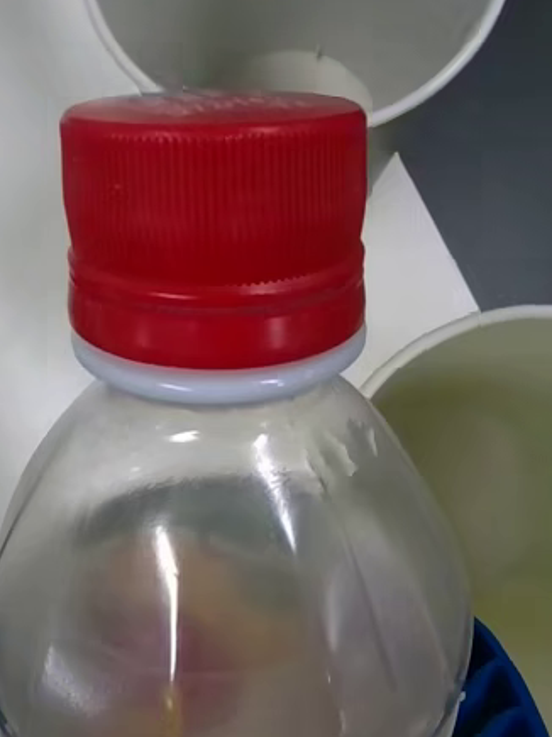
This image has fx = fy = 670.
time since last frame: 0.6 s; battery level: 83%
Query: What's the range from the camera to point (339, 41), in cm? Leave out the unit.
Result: 52.0
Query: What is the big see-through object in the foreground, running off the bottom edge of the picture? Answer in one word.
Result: Bottle
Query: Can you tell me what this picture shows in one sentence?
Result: A clear plastic bottle with a red screw cap is seen up close, with two pale round containers behind it and part of a blue ribbed object at the lower right.
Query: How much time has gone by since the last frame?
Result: 0.6 s
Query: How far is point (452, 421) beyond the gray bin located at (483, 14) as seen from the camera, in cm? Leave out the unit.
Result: 19.7
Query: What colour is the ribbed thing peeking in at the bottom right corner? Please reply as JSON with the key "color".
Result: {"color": "blue"}
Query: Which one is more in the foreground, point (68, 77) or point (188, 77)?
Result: point (188, 77)
